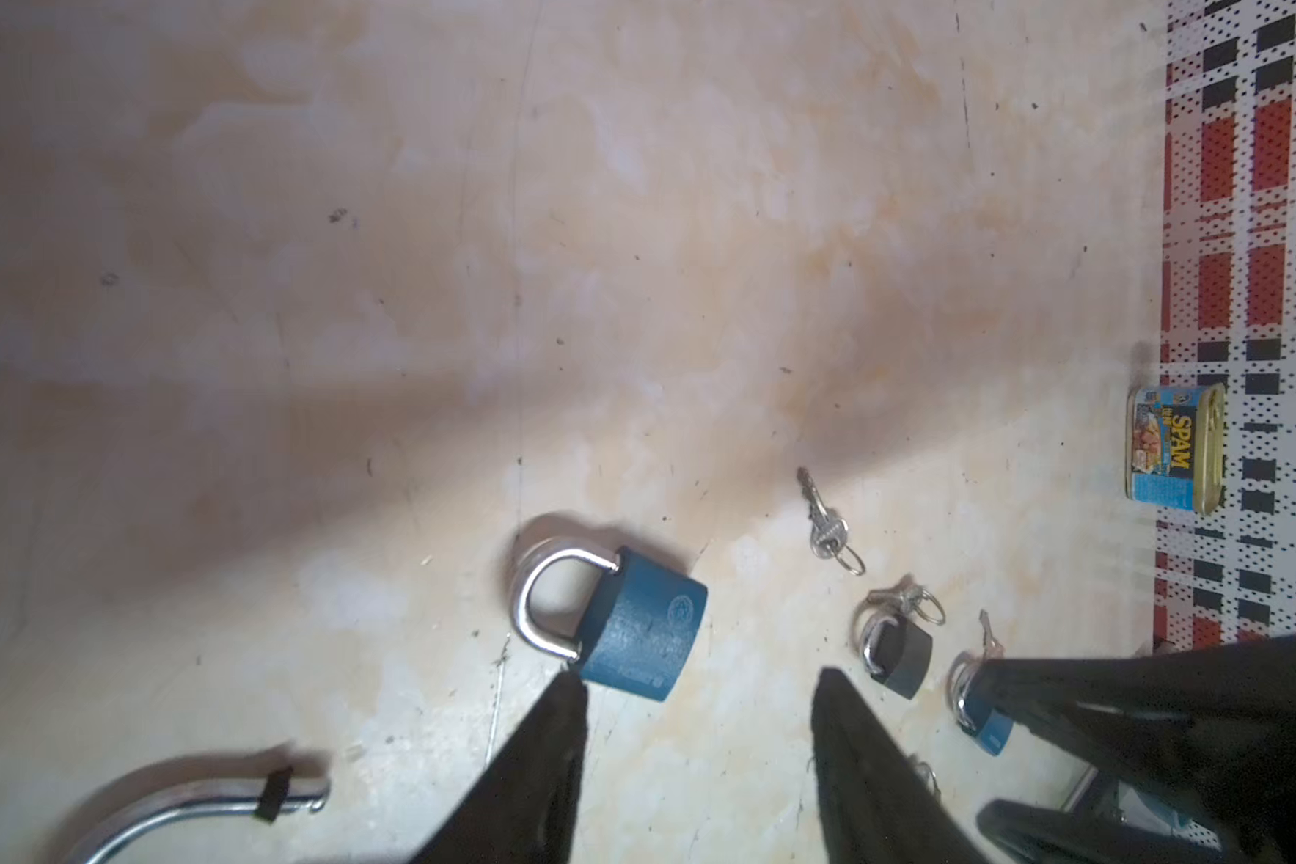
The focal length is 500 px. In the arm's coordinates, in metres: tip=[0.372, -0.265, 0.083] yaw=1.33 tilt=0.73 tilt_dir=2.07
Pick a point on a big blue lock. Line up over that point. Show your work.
Big blue lock: at (637, 630)
Spot straight below the gripper: (564, 596)
Offset right in the picture: about 0.018 m
Offset up in the picture: about -0.009 m
Picture right, in the arm's axes = (cos(yaw), sin(yaw)) = (cos(1.33), sin(1.33)) = (0.238, 0.971)
Picture up, in the arm's axes = (-sin(yaw), cos(yaw)) = (-0.971, 0.238)
Move = offset right * picture right + offset up * picture up = 0.018 * (0.238, 0.971) + (-0.009) * (-0.971, 0.238) = (0.013, 0.015) m
Target = tip + move = (0.372, -0.265) + (0.013, 0.015) = (0.385, -0.250) m
Distance to move = sqrt(0.013^2 + 0.015^2) = 0.01985 m
Lined up before the move (within 0.02 m)? 0.01985 < 0.02, so yes
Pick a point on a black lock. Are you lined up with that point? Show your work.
Black lock: at (896, 645)
Spot straight below the gripper: (564, 596)
Offset right in the picture: about 0.162 m
Offset up in the picture: about -0.050 m
Picture right, in the arm's axes = (cos(yaw), sin(yaw)) = (cos(1.33), sin(1.33)) = (0.238, 0.971)
Picture up, in the arm's axes = (-sin(yaw), cos(yaw)) = (-0.971, 0.238)
Move = offset right * picture right + offset up * picture up = 0.162 * (0.238, 0.971) + (-0.050) * (-0.971, 0.238) = (0.087, 0.145) m
Target = tip + move = (0.372, -0.265) + (0.087, 0.145) = (0.459, -0.120) m
Distance to move = sqrt(0.087^2 + 0.145^2) = 0.169 m
Lined up (within 0.02 m)? 0.169 >= 0.02, so no
